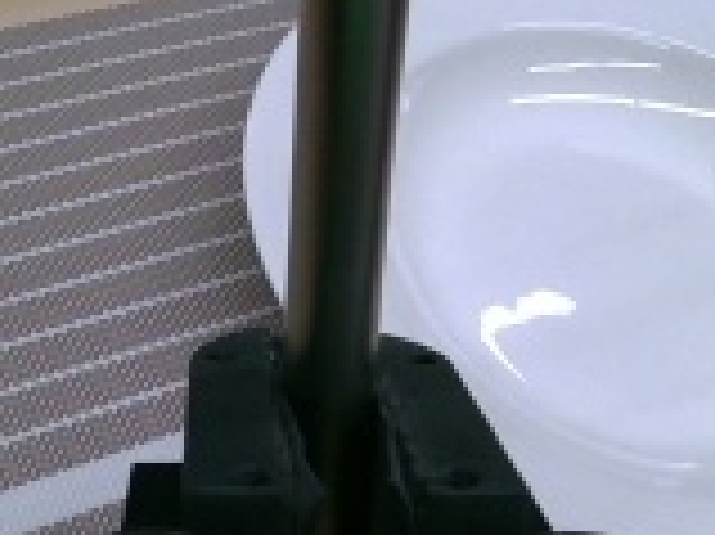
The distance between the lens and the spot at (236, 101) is 298mm.
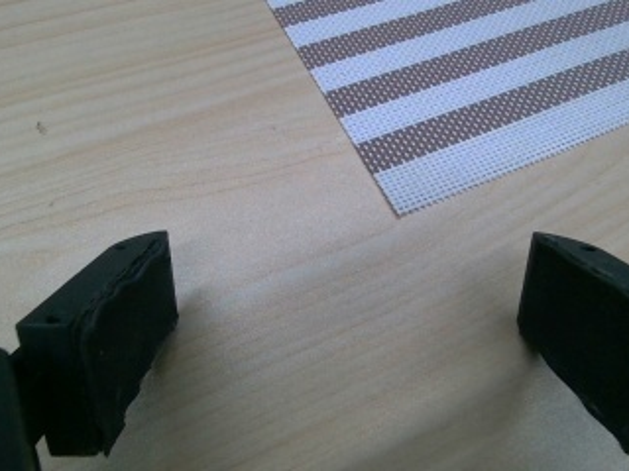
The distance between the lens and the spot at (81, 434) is 62mm.
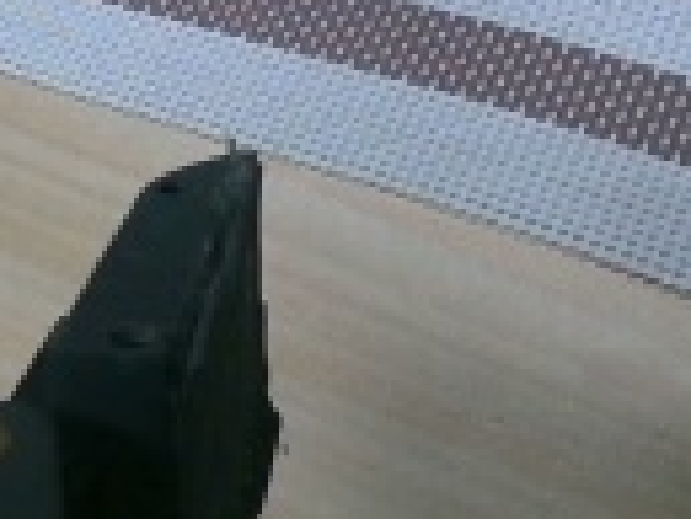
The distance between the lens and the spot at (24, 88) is 157mm.
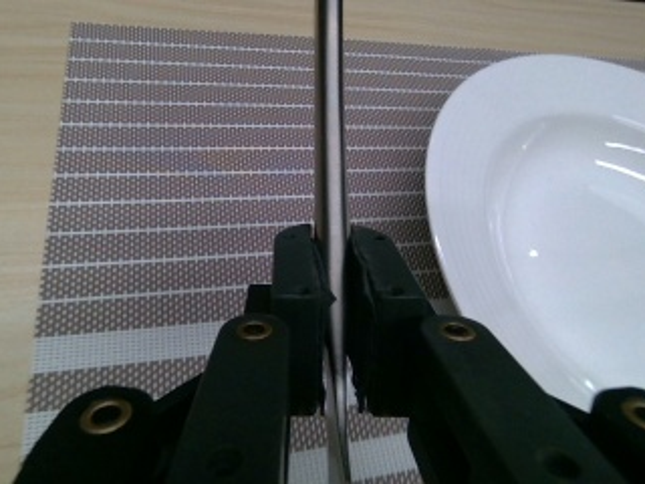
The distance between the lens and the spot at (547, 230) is 200mm.
